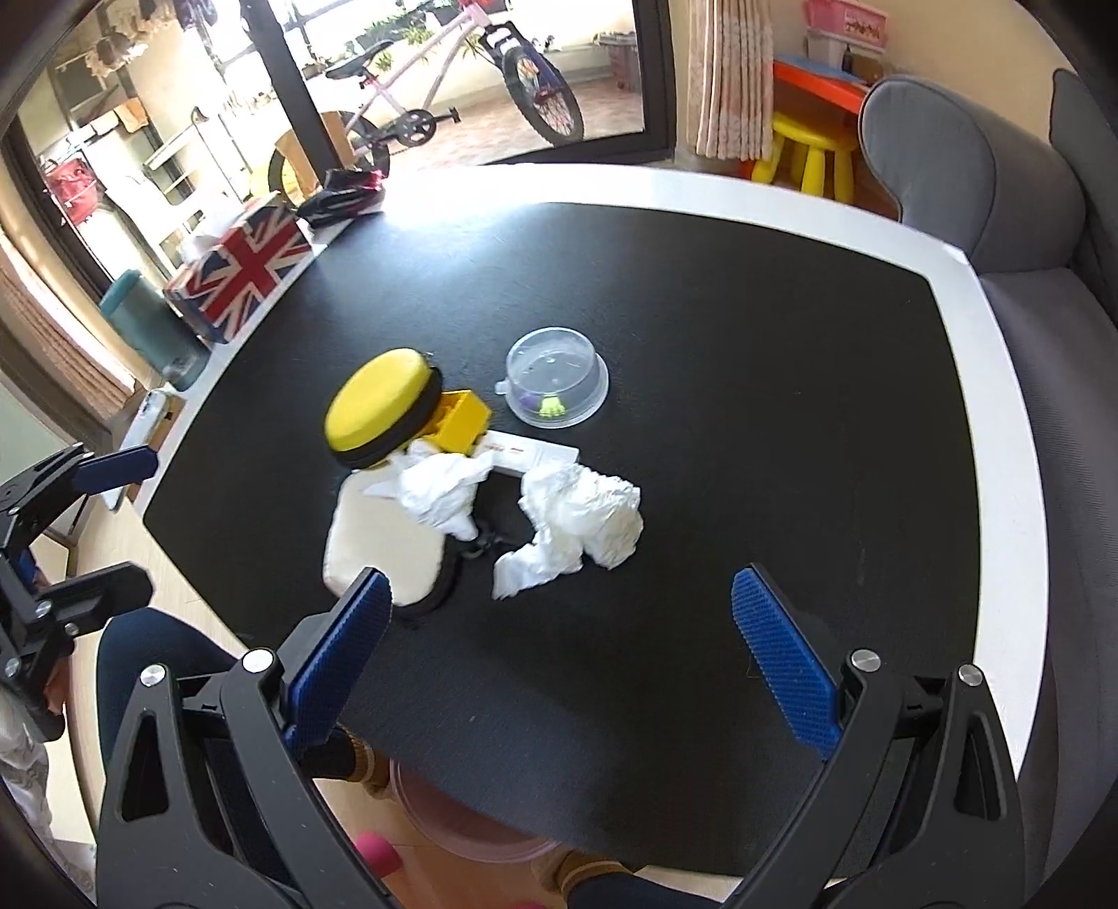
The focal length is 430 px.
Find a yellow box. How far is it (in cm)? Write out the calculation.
Pixel: (462, 418)
Edge pixels: (436, 410), (481, 438)
Span in the image = √((481 − 436)² + (438 − 410)²) = 53 px
Actual span ≈ 2.8 cm
Depth = focal length × actual span ÷ span in the image = 430 × 2.8 ÷ 53 = 22.7 cm
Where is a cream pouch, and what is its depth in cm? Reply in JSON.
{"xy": [382, 549], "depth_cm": 19.9}
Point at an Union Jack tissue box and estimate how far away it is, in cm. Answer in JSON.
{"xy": [240, 269], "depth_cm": 34.8}
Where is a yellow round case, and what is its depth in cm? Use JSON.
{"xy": [382, 414], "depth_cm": 20.1}
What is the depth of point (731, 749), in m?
0.14
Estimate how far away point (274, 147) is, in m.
1.00
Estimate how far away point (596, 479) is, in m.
0.19
